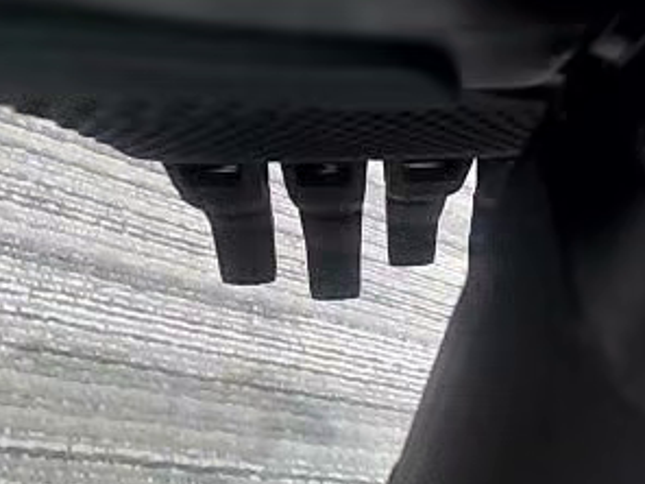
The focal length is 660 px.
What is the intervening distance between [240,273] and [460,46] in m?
0.11

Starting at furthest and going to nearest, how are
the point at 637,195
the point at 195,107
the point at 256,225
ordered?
the point at 256,225 → the point at 195,107 → the point at 637,195

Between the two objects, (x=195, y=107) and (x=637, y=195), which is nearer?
(x=637, y=195)

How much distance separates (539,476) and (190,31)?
51 mm

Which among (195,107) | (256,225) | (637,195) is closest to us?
(637,195)

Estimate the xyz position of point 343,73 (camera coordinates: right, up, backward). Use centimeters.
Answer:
(0.2, 1.6, -6.2)

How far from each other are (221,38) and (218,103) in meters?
0.01

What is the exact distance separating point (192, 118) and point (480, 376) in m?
0.04

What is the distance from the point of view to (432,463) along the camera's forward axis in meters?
0.08

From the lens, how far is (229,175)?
0.395ft

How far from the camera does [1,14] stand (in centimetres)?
5.7

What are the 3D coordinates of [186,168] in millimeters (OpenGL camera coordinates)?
(-22, 12, -112)

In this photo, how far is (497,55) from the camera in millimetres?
60

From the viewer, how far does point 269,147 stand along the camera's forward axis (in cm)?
8.8

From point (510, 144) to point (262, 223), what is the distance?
0.235 ft

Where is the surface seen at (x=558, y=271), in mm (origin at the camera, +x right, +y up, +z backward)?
(22, -3, -58)

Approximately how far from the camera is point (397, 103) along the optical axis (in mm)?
69

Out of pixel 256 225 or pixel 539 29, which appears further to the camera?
pixel 256 225

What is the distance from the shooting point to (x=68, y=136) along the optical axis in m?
0.27

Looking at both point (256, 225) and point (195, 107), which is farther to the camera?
point (256, 225)

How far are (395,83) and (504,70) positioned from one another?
1.1 centimetres

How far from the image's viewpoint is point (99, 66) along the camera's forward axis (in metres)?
0.06

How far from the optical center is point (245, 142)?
87 millimetres
